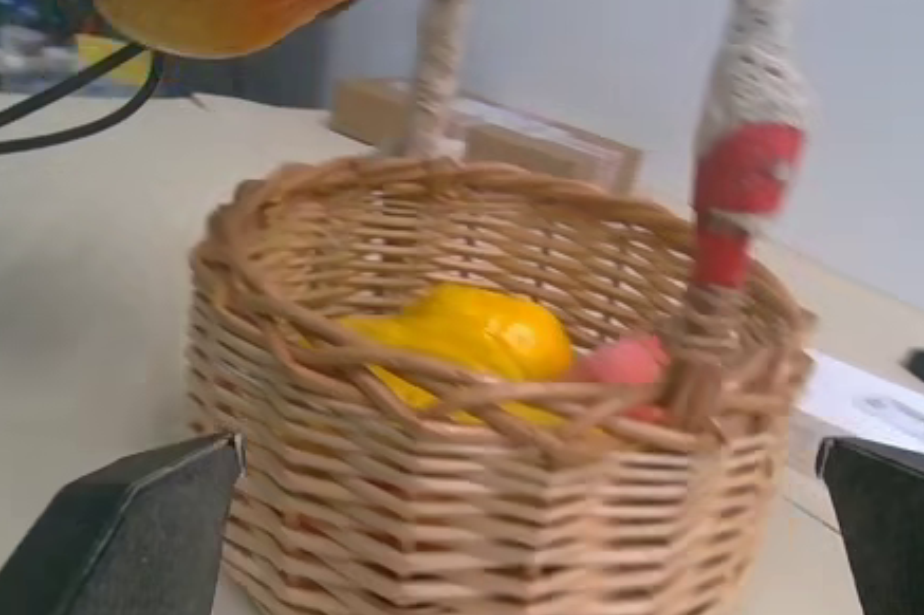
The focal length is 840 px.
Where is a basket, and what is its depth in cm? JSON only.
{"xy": [491, 558], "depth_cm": 20.4}
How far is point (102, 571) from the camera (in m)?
0.064
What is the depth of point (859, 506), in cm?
9.1
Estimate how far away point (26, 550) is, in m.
0.066
